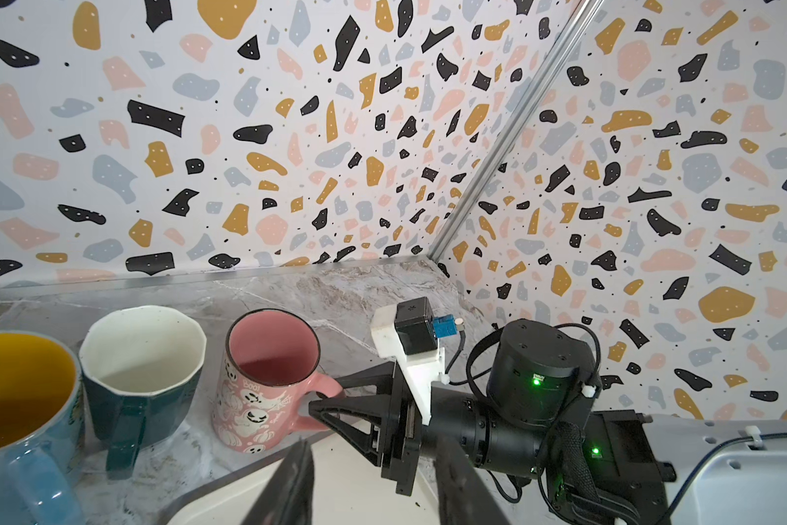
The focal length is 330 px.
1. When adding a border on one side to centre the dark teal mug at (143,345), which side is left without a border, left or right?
right
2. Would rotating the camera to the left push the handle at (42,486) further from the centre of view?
no
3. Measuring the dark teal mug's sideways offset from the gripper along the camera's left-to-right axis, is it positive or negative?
negative
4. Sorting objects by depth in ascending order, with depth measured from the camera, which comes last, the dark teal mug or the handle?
the dark teal mug
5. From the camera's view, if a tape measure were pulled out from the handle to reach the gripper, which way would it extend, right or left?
right
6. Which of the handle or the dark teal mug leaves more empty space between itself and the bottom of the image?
the dark teal mug
